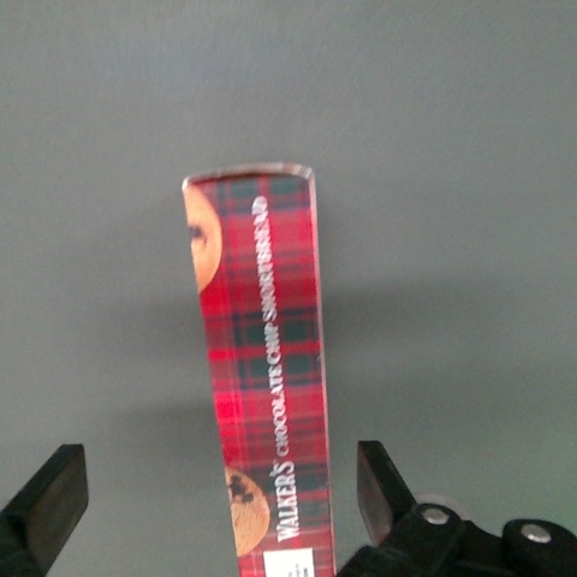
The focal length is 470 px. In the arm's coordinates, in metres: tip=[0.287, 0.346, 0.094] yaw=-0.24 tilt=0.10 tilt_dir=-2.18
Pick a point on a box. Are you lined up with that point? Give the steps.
Box: pixel (260, 360)
Going straight down, the gripper lands at: (222, 417)
Gap right in the image ≈ 0.015 m
Gap up in the image ≈ 0.024 m
Image right, in the arm's axes = (cos(yaw), sin(yaw)) = (cos(-0.24), sin(-0.24)) = (0.971, -0.238)
Image up, in the arm's axes = (-sin(yaw), cos(yaw)) = (0.238, 0.971)
Move = gap right · image right + gap up · image up = 0.015 · (0.971, -0.238) + 0.024 · (0.238, 0.971) = (0.020, 0.020) m
New position = tip + move = (0.287, 0.346) + (0.020, 0.020) = (0.307, 0.366) m
Distance to move = √(0.020² + 0.020²) = 0.028 m
Lined up (within 0.02 m)? 0.028 ≥ 0.02, so no
